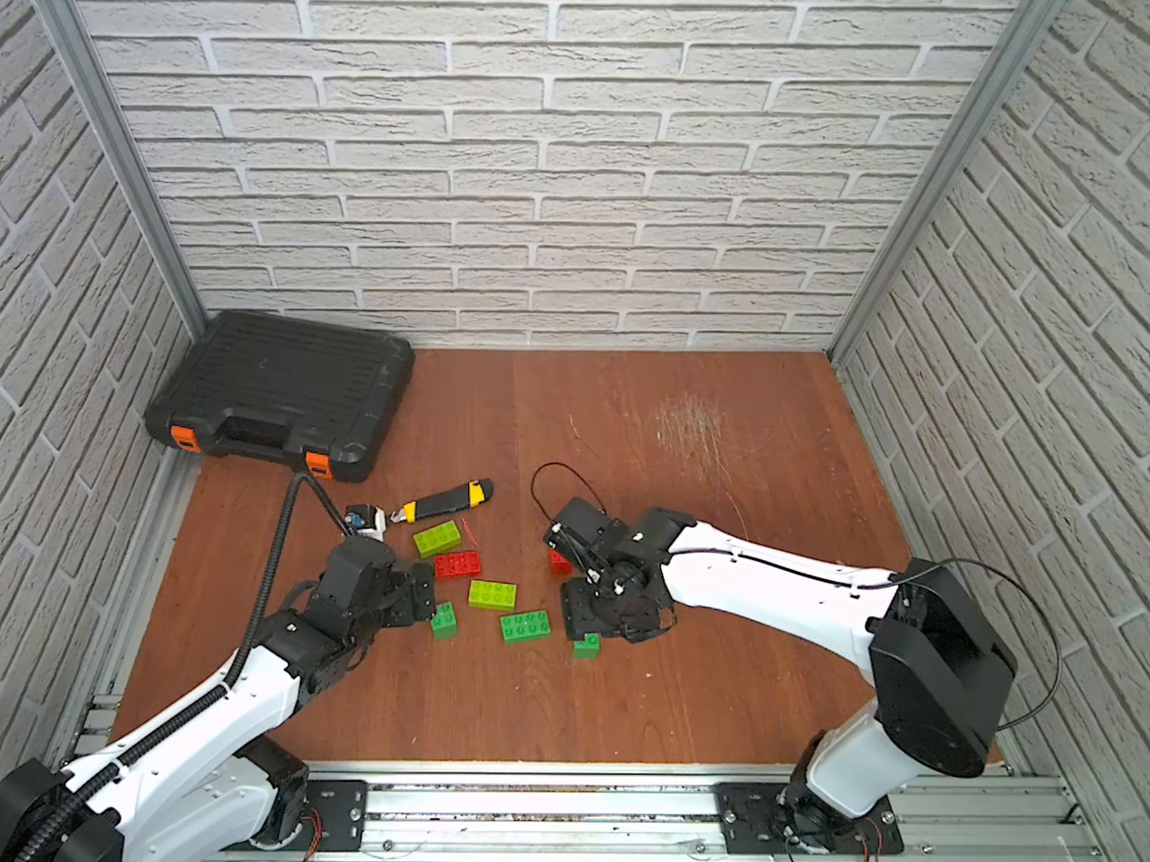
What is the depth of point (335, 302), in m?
1.196
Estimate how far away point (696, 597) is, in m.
0.582
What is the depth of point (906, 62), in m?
0.873
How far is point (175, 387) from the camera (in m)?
1.068
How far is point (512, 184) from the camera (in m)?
1.021
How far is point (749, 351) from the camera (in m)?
1.255
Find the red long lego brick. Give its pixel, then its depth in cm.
(446, 566), 94.0 cm
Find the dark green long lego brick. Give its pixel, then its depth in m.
(523, 628), 0.886 m
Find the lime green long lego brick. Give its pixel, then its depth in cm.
(436, 539), 96.9 cm
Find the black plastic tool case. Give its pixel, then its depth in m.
(325, 399), 1.057 m
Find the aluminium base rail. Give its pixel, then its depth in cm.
(427, 843), 74.4 cm
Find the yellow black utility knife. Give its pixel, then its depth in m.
(474, 493), 1.023 m
